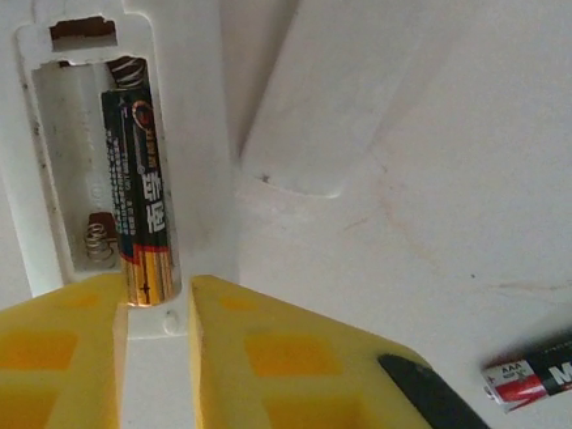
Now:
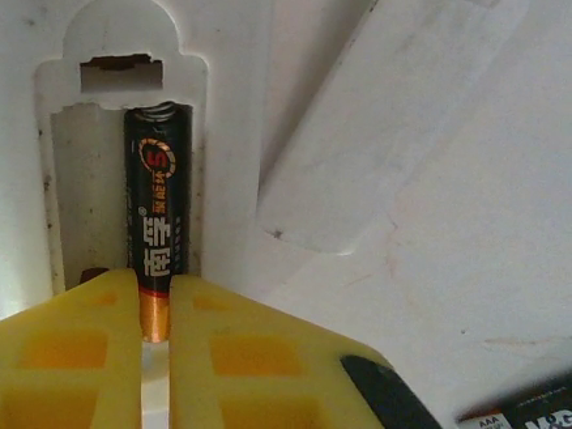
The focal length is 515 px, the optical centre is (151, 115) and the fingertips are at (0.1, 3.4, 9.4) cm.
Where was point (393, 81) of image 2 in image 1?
[348, 26]
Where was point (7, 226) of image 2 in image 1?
[10, 169]
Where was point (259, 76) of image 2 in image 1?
[207, 27]
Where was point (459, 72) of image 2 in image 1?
[411, 13]
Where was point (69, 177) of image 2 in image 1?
[67, 130]
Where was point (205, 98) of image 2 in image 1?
[153, 51]
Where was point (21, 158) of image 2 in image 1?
[12, 108]
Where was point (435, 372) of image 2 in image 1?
[453, 319]
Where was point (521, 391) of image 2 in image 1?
[548, 338]
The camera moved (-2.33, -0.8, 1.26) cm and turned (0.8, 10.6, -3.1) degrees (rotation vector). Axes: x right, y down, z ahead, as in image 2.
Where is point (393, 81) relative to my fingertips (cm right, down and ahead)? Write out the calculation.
Same point in image 1: (348, 26)
Lens distortion: small
Corrected for the turn = (348, 26) rotated by (-0.8, -10.6, 3.1) degrees = (249, 45)
Disparity in x = 249 - 393 = -144 px
Pixels from centre = 249 - 151 = 98 px
Depth = (focal length * move right - pixels from centre * move ahead) / disparity = (515 * (-2.33) - 98 * 1.26) / (-144) = (-1199.95 - 123.48) / (-144) = -1323.43 / (-144) = 9.2 cm
Right of the camera = (x - centre x) * depth / focal length = (393 - 151) * 9.2 / 515 = 4.3 cm
Down from the camera = (y - centre y) * depth / focal length = (81 - 115) * 9.2 / 515 = -0.6 cm
Offset = (right, down, depth) - fingertips = (4.3, -0.6, 9.2) - (0.1, 3.4, 9.4) = (4.2, -4.0, -0.2) cm
Between the fingers? no
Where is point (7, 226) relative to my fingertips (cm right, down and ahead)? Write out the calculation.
Same point in image 1: (10, 169)
Lens distortion: small
Corrected for the turn = (10, 169) rotated by (-0.8, -10.6, 3.1) degrees = (-103, 170)
Disparity in x = -103 - 7 = -110 px
Pixels from centre = -103 - 151 = -254 px
Depth = (focal length * move right - pixels from centre * move ahead) / disparity = (515 * (-2.33) - (-254) * 1.26) / (-110) = (-1199.95 - (-320.04)) / (-110) = -879.91 / (-110) = 8.0 cm
Right of the camera = (x - centre x) * depth / focal length = (7 - 151) * 8.0 / 515 = -2.2 cm
Down from the camera = (y - centre y) * depth / focal length = (226 - 115) * 8.0 / 515 = 1.7 cm
Offset = (right, down, depth) - fingertips = (-2.2, 1.7, 8.0) - (0.1, 3.4, 9.4) = (-2.3, -1.7, -1.4) cm
Between the fingers? no
